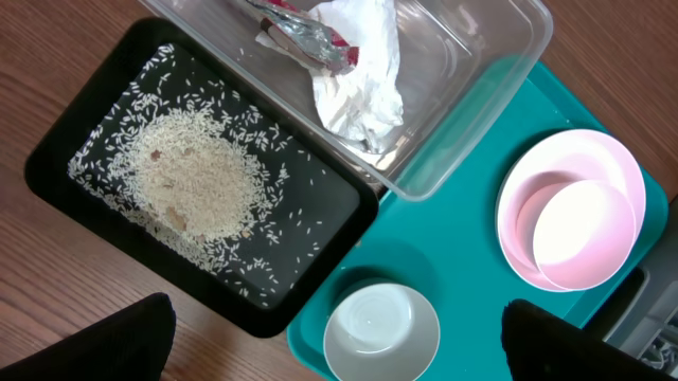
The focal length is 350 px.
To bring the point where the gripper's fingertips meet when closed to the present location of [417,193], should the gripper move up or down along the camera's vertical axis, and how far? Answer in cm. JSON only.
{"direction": "up", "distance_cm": 3.3}

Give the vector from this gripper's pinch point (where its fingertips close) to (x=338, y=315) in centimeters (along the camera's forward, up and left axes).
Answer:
(28.2, -10.3, 0.1)

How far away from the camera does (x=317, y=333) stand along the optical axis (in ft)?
1.260

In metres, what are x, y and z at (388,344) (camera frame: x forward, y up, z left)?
(0.393, -0.175, -0.055)

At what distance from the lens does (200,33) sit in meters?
0.321

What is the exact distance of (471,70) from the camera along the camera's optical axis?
356mm

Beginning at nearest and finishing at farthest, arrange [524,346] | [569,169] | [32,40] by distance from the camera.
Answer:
[524,346] → [32,40] → [569,169]

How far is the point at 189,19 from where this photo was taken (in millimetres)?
318

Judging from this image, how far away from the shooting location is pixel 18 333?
34.4 cm

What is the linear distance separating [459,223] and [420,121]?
0.125m

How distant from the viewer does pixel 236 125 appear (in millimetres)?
340

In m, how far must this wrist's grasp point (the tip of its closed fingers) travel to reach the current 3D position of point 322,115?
0.256

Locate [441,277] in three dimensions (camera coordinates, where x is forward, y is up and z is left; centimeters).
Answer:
(39.5, -9.9, -11.6)

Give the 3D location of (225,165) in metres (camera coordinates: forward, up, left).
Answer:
(0.343, 0.026, 0.115)

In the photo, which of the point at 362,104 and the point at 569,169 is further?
the point at 569,169

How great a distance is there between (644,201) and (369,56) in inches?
14.29

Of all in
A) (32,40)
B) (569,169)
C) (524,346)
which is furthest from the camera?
(569,169)

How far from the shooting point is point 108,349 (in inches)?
2.72

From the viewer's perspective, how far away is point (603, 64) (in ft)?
1.272

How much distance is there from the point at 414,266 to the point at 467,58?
23.0 cm

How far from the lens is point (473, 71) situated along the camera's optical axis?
356 mm

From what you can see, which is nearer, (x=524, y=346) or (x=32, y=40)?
(x=524, y=346)

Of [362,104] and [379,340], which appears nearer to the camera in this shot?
[362,104]

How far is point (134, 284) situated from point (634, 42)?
2.004 ft

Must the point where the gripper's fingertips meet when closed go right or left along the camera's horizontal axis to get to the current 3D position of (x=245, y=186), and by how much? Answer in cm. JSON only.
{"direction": "left", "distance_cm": 9.6}

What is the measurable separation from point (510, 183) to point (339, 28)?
9.58 inches

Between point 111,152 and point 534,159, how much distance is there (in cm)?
43.6
